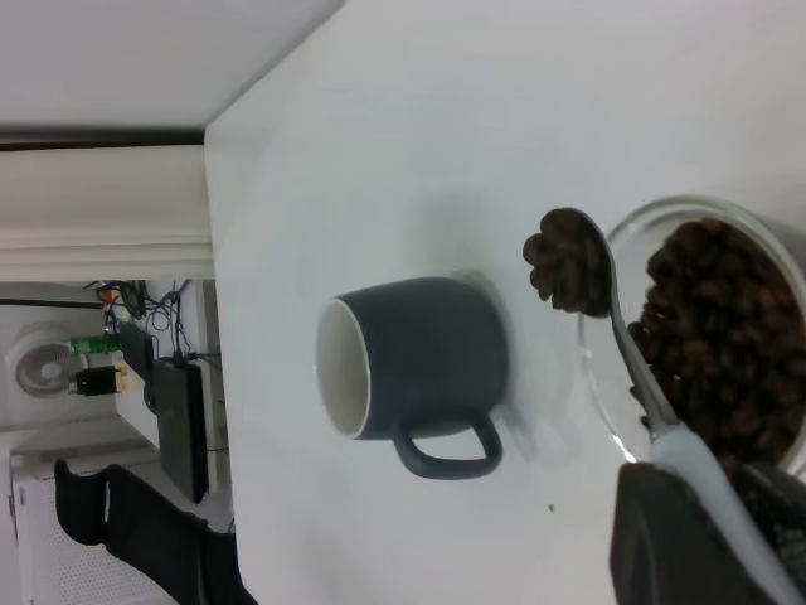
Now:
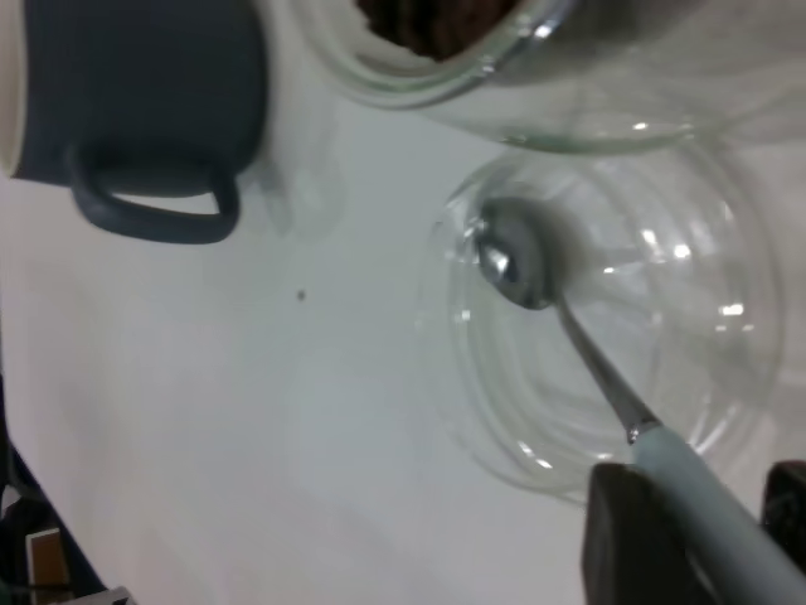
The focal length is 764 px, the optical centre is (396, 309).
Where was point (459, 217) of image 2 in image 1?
hidden
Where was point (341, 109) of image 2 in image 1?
[575, 385]
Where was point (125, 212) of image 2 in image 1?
[431, 463]
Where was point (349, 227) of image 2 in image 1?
[587, 466]
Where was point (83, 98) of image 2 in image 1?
[403, 391]
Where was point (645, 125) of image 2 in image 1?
out of view
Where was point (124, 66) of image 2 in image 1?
[425, 365]
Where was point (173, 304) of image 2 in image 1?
[424, 495]
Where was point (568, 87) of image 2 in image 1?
hidden
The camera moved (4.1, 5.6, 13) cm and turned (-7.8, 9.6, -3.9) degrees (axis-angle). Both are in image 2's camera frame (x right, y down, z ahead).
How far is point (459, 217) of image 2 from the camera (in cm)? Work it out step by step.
Match in image 1: hidden, so can't triangulate
Estimated depth ≈ 21.4 cm
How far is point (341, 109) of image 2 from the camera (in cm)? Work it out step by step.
Match in image 1: (575, 385)
Lens distortion: small
Without the rotation = (575, 385) rotated by (7.8, -9.6, 3.9) degrees = (441, 287)
Disparity in y = 287 - 109 = 178 px
Pixels from centre = 287 - 309 = -22 px
Depth = (focal length × move down - pixels from centre × move ahead) / disparity = (764 × 5.6 - (-22) × 13) / 178 = (4278.4 - (-286)) / 178 = 4564.4 / 178 = 25.6 cm
